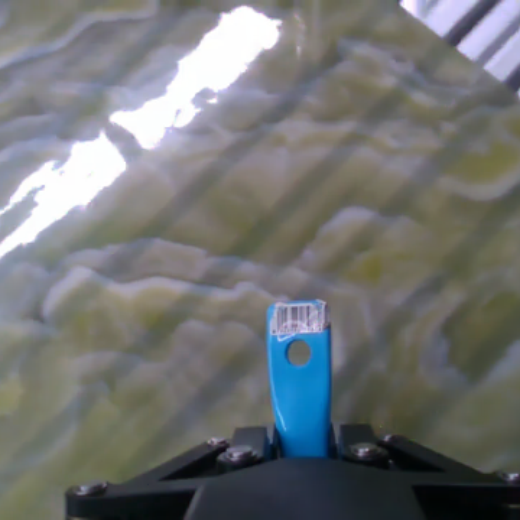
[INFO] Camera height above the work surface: 30.4 centimeters.
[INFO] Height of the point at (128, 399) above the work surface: 0.0 centimeters.
